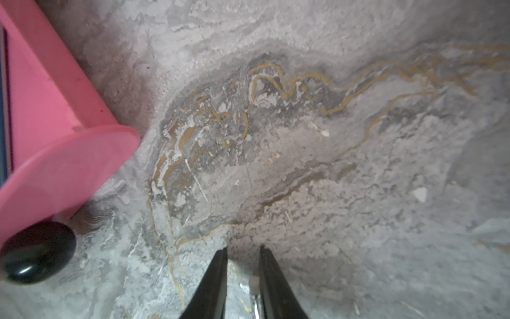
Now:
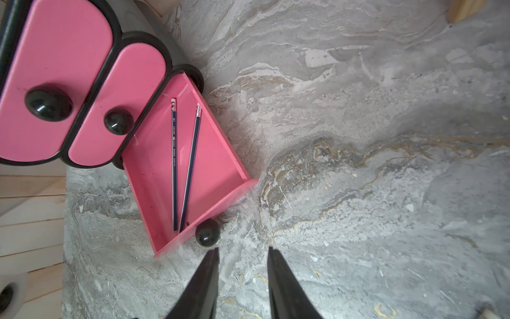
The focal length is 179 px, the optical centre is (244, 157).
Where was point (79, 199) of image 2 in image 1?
out of view
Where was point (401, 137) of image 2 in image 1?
[424, 49]
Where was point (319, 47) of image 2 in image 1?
out of view
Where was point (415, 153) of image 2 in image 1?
[446, 84]
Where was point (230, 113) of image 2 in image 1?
[83, 4]
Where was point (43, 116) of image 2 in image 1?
out of view
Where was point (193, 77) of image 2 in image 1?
out of view
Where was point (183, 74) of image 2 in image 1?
out of view
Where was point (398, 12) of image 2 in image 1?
out of view
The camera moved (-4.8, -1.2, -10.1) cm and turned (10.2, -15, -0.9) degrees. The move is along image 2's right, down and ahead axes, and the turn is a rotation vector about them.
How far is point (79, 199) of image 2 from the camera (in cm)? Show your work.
Same point in image 1: out of view, so can't triangulate
Estimated depth: about 46.4 cm
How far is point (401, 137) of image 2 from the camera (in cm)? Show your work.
Same point in image 1: (424, 49)
Lens distortion: small, but non-square pixels can throw off triangulation
Estimated depth: about 16.1 cm
